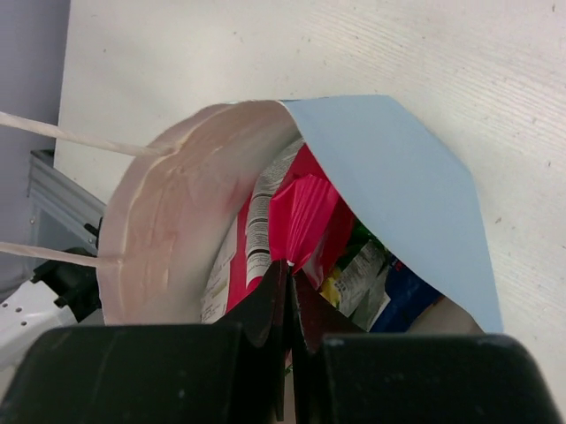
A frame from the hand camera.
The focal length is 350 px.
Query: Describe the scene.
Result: A pale open bag with light cord-like handles sits on a light, faintly speckled surface, with a light blue flap along one side. Inside are colourful packages, including red, white, yellow and blue ones. The dark gripper reaches in from the bottom, over a bright pinkish-red item.
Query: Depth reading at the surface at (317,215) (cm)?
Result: About 14.2 cm
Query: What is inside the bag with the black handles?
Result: The bag's handles are pale and off-white, not black, and it holds colourful packages.
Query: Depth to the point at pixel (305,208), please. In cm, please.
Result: About 14.0 cm
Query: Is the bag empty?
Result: No, there are several colourful items inside it.
